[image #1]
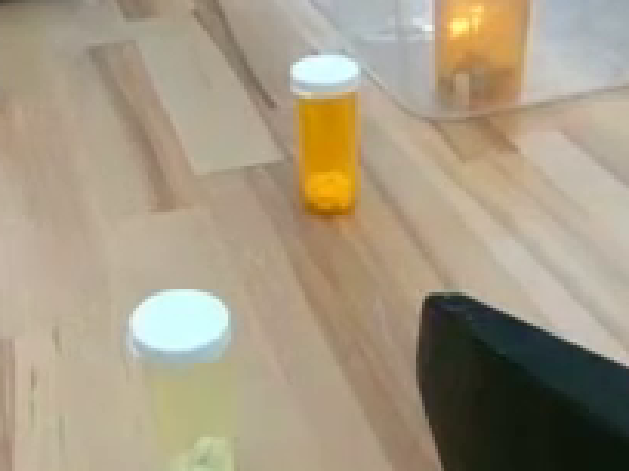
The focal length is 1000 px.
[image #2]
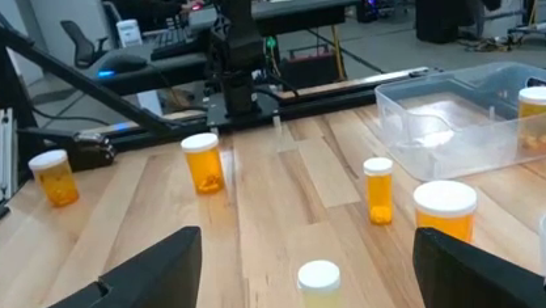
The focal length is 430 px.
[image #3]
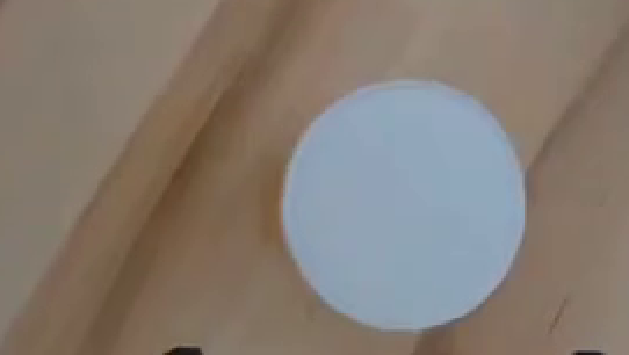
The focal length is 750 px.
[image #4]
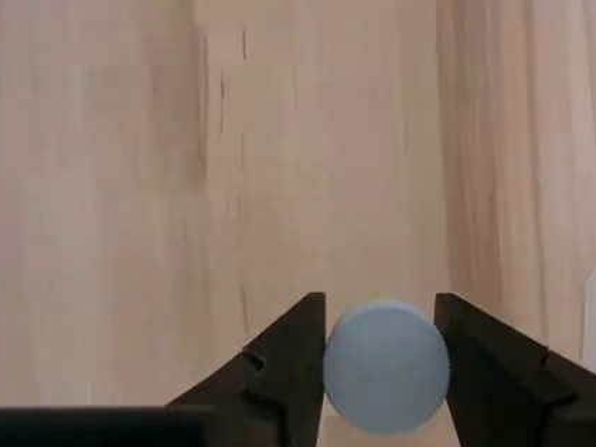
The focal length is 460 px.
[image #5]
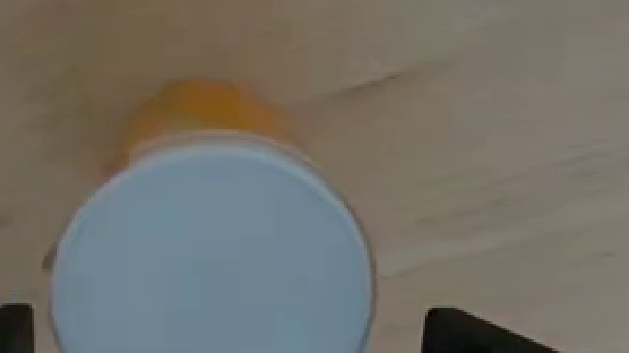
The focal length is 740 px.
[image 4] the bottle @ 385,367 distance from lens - 9 cm
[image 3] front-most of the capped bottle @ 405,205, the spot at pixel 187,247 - The capped bottle @ 405,205
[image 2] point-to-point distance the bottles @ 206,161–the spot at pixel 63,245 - 19 cm
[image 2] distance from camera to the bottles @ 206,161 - 53 cm
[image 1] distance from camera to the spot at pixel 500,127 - 49 cm
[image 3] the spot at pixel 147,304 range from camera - 18 cm
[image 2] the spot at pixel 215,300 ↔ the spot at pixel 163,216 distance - 18 cm
